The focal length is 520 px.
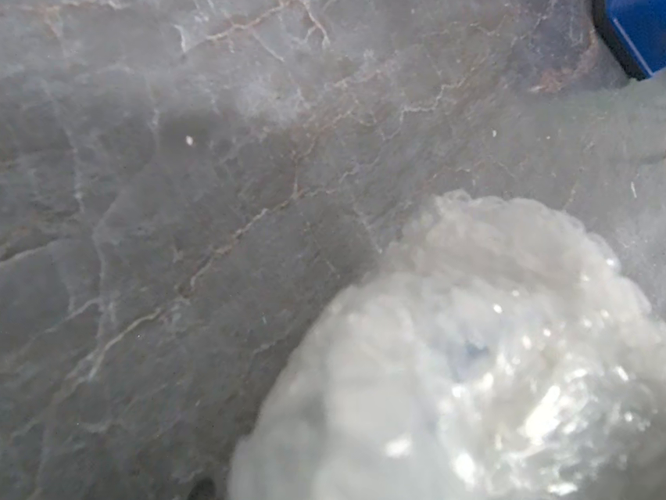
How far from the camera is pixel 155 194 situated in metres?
0.110

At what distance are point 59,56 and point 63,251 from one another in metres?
0.036

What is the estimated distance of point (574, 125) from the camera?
26.0 cm

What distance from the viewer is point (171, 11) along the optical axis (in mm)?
116

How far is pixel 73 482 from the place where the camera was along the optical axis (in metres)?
0.095

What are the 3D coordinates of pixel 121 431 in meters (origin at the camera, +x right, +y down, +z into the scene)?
(-0.040, 0.032, 0.101)

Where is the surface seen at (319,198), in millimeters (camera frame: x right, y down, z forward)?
(-4, -14, 141)

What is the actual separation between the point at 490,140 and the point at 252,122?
0.366 ft

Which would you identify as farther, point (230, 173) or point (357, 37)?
point (357, 37)

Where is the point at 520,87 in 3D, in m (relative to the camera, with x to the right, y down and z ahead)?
(0.081, -0.067, 0.228)

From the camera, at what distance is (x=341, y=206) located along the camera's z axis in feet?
0.481

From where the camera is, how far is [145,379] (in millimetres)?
105

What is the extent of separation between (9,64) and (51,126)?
0.013 m

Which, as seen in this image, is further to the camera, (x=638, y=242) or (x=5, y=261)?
(x=638, y=242)

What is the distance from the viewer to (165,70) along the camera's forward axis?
114mm

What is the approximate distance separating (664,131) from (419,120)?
26.5cm

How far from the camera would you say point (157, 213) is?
10.9 centimetres

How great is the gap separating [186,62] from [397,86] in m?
0.077

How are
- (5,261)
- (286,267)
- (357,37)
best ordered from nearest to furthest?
(5,261) < (286,267) < (357,37)

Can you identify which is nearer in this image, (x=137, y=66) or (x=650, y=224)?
(x=137, y=66)

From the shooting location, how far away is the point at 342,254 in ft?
0.475

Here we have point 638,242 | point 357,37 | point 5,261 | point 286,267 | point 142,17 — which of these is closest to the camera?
point 5,261

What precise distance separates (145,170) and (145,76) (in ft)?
0.066
